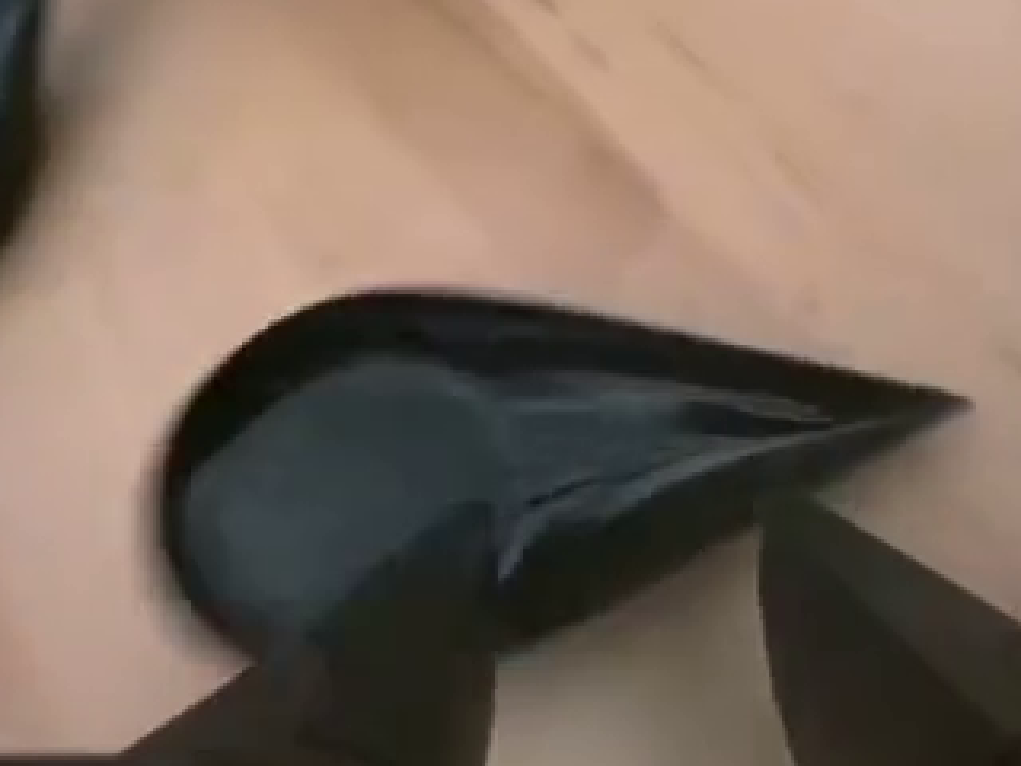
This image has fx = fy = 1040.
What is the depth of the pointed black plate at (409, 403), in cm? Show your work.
Real size ≈ 9.2 cm
Opposite edges: (159, 476), (873, 451)
Apparent size = √((873 - 159)² + (476 - 451)²) = 714 px
Distance = focal length × real size / apparent size = 1040 × 9.2 / 714 = 13.4 cm
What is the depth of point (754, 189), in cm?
13.5
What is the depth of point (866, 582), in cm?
8.4
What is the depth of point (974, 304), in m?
0.119
